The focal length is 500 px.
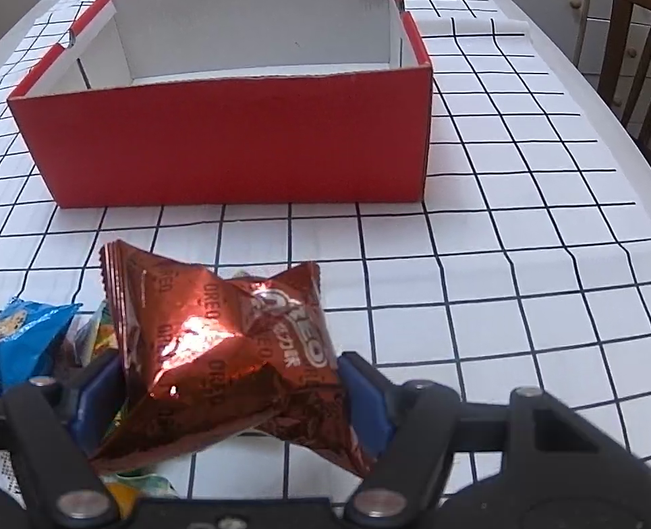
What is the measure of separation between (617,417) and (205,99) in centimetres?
30.3

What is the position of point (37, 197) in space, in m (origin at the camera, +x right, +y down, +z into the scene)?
(-0.241, -0.056, 0.371)

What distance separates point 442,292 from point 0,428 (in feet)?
0.858

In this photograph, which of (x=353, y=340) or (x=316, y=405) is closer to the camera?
(x=316, y=405)

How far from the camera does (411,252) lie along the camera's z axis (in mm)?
322

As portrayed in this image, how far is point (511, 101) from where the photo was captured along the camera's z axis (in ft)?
1.412

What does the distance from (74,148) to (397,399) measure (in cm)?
30.0

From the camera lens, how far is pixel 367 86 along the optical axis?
271 millimetres

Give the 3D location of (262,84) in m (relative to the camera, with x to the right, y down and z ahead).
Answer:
(-0.033, -0.101, 0.267)

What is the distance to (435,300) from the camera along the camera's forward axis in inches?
11.72

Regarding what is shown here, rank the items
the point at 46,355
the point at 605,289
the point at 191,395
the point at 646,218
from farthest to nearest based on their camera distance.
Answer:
the point at 646,218 → the point at 605,289 → the point at 46,355 → the point at 191,395

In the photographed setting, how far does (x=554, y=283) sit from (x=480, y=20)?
0.347 meters

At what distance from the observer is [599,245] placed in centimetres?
32.0

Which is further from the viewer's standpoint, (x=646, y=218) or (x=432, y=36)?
(x=432, y=36)

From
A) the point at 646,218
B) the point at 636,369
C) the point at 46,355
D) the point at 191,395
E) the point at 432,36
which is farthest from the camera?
the point at 432,36

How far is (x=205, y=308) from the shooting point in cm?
12.5

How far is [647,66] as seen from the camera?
80.3cm

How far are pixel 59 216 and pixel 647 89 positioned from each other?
1064 millimetres

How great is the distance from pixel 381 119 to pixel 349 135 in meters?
0.023

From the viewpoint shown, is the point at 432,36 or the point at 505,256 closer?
the point at 505,256

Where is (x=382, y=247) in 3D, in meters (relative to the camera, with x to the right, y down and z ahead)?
(0.037, -0.011, 0.326)

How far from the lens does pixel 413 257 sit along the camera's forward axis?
0.320 m

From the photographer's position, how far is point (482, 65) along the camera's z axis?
1.555 ft
